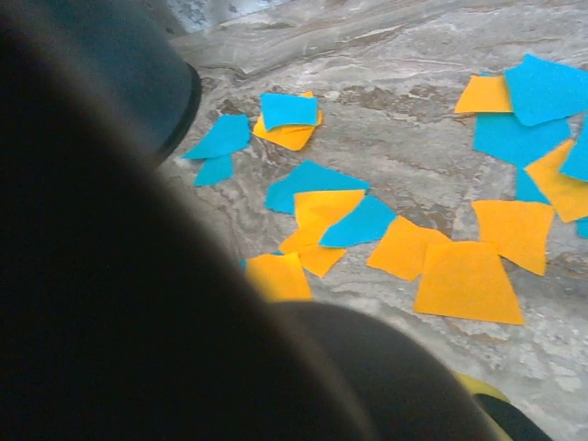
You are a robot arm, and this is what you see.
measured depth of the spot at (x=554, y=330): 21.6 cm
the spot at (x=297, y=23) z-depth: 45.8 cm
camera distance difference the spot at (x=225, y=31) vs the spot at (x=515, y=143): 24.0 cm
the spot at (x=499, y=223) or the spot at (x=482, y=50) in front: The spot at (x=499, y=223)
